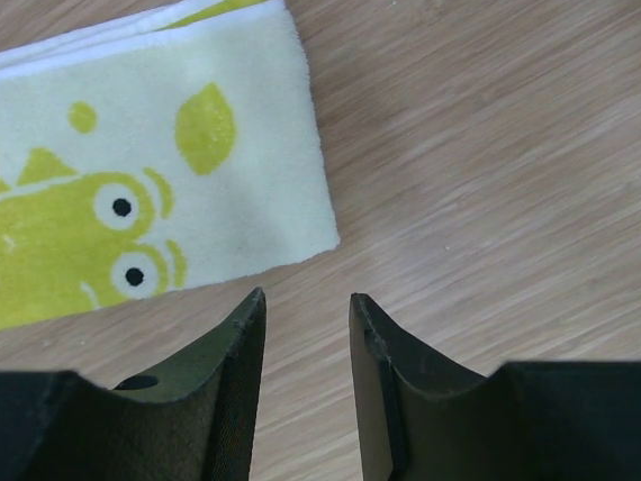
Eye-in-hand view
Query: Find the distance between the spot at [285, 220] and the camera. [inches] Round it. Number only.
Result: 9
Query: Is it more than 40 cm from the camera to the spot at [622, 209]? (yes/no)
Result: no
